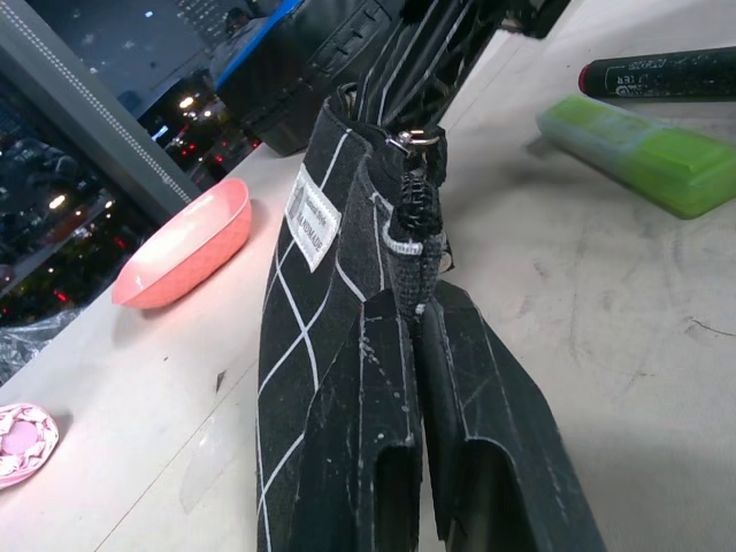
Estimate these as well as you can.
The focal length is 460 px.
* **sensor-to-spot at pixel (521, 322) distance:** 6.8 inches.
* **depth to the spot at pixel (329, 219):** 6.0 inches.
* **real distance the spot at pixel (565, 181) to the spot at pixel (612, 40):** 5.9 inches.
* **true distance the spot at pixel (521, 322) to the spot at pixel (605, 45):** 9.1 inches.
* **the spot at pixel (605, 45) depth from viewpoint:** 11.7 inches.
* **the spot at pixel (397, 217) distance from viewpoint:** 3.2 inches.
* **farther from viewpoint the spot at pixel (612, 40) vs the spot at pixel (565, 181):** The spot at pixel (612, 40).
